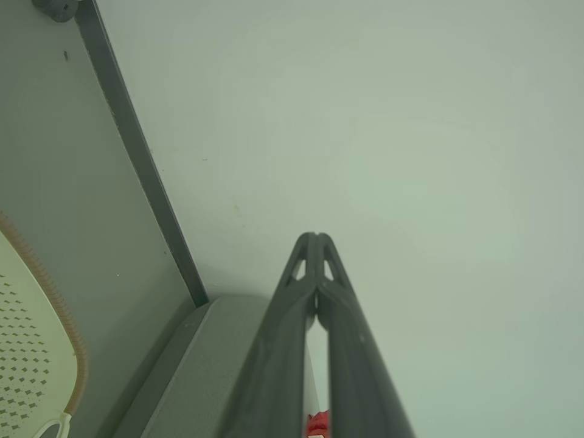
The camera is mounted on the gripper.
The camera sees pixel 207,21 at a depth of 55.2cm.
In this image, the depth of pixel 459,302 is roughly 73.6cm.
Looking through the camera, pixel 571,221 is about 58.3cm away.
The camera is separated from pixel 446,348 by 82.3cm.
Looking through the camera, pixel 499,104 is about 52.0cm away.
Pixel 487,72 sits 50.1cm from the camera.
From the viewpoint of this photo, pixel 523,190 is 57.8cm away.
